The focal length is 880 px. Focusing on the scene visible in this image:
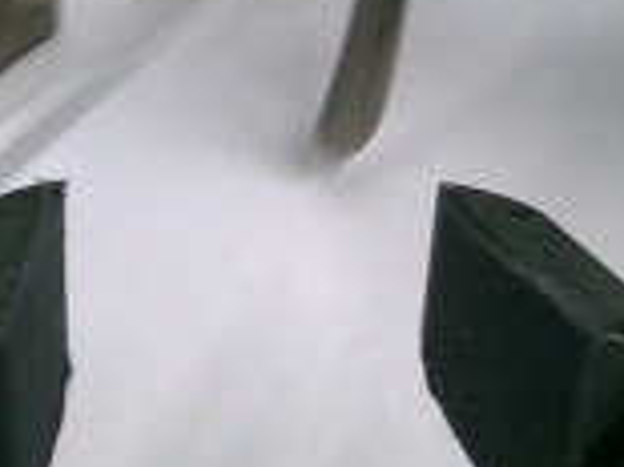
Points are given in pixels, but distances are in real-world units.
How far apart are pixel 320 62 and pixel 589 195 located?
9.2 centimetres

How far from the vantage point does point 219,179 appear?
0.24m

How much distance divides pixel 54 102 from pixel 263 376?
109mm

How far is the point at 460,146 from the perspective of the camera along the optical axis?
0.893 ft

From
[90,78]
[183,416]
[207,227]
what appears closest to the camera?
[183,416]

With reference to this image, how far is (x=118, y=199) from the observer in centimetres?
22.9

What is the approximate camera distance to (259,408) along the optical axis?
19.5 cm

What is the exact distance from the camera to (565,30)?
0.33m

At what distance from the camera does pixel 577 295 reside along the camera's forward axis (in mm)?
80

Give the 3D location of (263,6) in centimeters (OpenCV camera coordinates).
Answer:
(-1.8, -8.0, 30.6)

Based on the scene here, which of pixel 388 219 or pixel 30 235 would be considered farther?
pixel 388 219

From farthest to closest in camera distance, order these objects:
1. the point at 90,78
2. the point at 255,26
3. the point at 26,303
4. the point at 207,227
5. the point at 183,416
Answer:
the point at 255,26 > the point at 90,78 > the point at 207,227 > the point at 183,416 > the point at 26,303

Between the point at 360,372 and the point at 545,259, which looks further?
the point at 360,372

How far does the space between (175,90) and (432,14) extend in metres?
0.11

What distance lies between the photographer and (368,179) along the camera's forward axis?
0.26 meters

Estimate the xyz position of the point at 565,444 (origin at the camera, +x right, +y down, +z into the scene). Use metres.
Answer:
(0.021, 0.018, 0.078)

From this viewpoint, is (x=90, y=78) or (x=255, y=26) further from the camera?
(x=255, y=26)

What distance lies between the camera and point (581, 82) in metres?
0.31

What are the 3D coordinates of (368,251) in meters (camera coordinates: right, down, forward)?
(0.014, 0.005, 0.235)

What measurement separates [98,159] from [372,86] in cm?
7.7

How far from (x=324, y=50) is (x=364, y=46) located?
0.224 feet

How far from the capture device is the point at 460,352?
9.6cm

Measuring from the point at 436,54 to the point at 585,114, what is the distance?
5.1 cm
